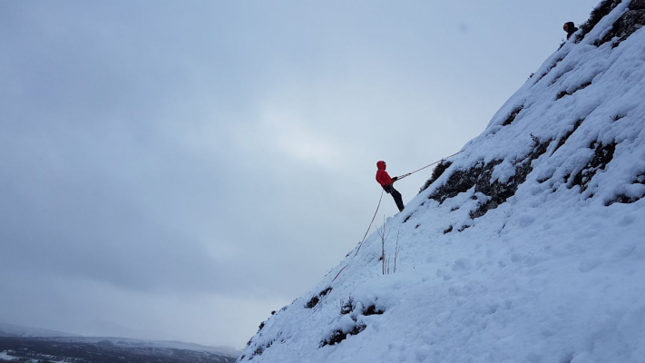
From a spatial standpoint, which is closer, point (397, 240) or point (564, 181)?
point (564, 181)

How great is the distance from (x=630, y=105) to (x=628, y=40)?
13.9 ft

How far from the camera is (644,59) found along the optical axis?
730 cm

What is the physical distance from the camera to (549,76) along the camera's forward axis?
39.1 feet

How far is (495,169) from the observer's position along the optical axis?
9.91 metres

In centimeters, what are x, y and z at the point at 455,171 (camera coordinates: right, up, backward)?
(519, 37, -1248)

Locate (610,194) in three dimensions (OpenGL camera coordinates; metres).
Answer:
(4.85, -0.22, -5.40)

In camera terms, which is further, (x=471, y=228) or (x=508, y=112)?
(x=508, y=112)

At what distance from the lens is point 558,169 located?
7.22 metres

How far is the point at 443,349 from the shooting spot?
464cm

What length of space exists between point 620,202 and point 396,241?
648cm

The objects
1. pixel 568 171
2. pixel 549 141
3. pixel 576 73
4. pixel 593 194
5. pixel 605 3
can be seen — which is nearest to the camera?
pixel 593 194

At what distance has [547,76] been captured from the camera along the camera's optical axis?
475 inches

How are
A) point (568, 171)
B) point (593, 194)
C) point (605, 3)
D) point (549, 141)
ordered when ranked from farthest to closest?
point (605, 3) > point (549, 141) > point (568, 171) > point (593, 194)

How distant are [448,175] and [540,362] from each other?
32.8 feet

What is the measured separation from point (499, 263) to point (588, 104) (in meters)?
5.23

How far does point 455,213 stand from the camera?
33.4 feet

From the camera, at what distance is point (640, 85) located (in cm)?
654

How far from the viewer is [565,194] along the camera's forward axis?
648 centimetres

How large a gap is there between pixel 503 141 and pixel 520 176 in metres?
2.97

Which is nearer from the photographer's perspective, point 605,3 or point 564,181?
point 564,181

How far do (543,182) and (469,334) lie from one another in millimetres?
4606

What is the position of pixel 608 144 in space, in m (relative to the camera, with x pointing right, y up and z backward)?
(5.56, 0.71, -6.24)
